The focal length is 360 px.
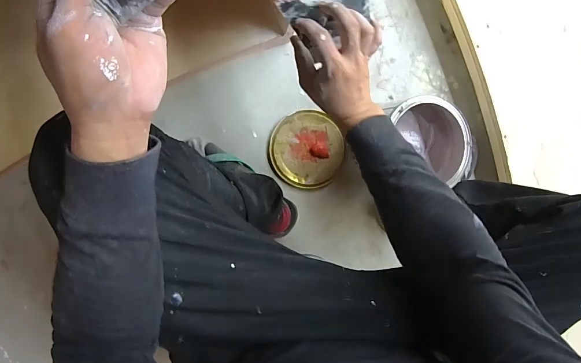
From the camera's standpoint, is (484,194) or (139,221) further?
(484,194)

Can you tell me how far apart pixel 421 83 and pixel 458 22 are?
0.525 ft

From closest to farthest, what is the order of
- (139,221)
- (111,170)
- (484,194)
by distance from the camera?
(111,170)
(139,221)
(484,194)

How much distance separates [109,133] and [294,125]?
0.521 m

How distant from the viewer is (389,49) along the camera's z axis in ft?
2.298

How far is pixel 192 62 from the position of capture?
640 mm

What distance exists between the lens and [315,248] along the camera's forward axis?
72.7 cm

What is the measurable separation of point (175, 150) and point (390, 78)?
50.1 centimetres

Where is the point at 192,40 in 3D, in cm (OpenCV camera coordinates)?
(-18.3, -26.2, 61.2)

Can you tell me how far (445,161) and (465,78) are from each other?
0.778 ft

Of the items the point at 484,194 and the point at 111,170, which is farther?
the point at 484,194

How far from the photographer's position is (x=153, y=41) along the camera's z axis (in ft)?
0.667

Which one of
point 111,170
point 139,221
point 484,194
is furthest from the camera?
point 484,194

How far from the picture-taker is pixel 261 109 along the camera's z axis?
0.694 metres

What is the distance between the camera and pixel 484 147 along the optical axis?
73.3 cm

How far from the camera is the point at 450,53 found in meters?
0.697

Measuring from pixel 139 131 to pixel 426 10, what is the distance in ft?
2.386

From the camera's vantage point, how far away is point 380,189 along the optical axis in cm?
42.2

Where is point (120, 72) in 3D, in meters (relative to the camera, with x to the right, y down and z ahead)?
(-0.092, -0.059, 0.172)

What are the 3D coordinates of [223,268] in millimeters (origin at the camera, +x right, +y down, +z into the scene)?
(-67, 86, 346)

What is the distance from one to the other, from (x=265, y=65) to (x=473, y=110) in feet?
1.536

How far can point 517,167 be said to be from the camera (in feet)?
2.204
